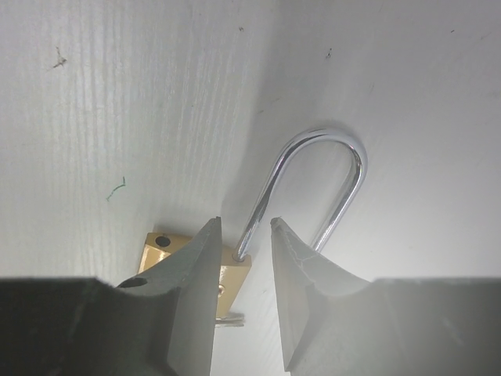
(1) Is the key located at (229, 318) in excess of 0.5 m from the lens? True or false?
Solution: false
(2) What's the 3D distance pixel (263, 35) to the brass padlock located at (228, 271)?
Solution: about 0.112 m
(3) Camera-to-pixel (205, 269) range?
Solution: about 0.086 m
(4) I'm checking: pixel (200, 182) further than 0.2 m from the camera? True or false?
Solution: false
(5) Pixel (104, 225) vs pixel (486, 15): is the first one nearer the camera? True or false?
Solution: false
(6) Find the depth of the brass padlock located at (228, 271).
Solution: about 0.160 m
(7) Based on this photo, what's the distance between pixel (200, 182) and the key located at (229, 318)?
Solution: about 0.103 m
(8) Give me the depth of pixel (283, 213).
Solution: about 0.161 m
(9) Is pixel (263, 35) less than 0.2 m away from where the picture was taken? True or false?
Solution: true
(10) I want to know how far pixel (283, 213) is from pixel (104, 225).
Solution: about 0.094 m
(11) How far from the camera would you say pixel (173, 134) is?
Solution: about 0.136 m
